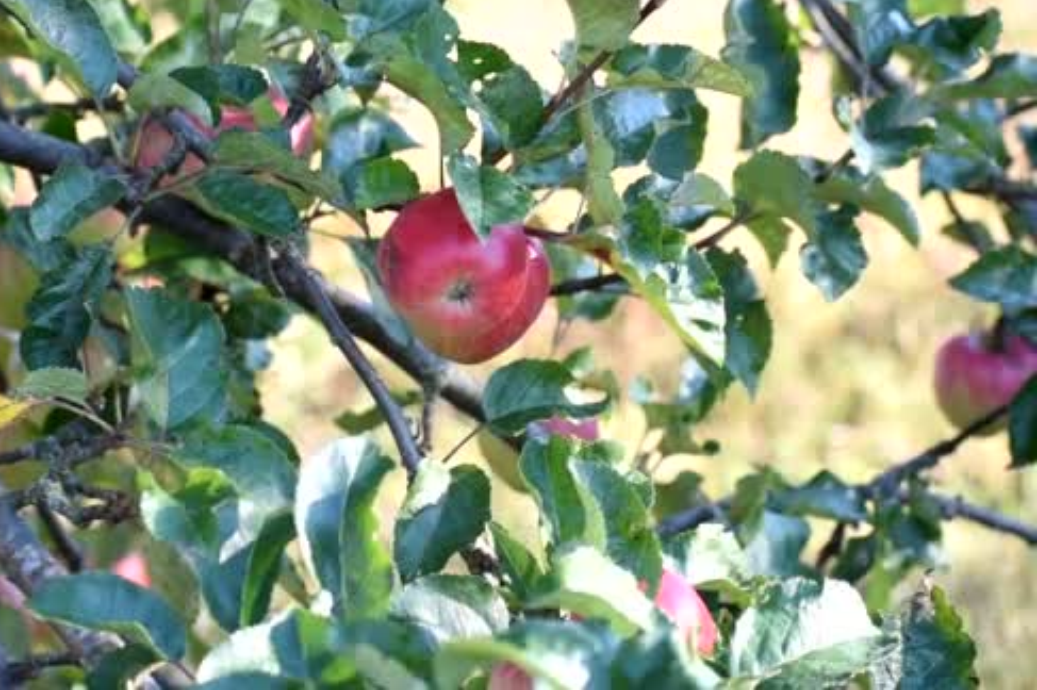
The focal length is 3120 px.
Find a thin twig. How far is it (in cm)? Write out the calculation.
Pixel: (358, 363)
Opposite edges: (288, 250), (418, 465)
Span in the image = sqrt((418 - 288)^2 + (465 - 250)^2) = 251 px
Actual span ≈ 10.5 cm
Distance = focal length * actual span / span in the image = 3120 * 10.5 / 251 = 130.5 cm
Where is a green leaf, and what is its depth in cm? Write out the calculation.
Pixel: (346, 527)
Opposite edges: (335, 441), (356, 618)
Span in the image = sqrt((356 - 335)^2 + (618 - 441)^2) = 178 px
Actual span ≈ 6.3 cm
Distance = focal length * actual span / span in the image = 3120 * 6.3 / 178 = 110.4 cm
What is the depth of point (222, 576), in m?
1.126
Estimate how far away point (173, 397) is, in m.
1.255
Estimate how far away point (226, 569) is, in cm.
112.9
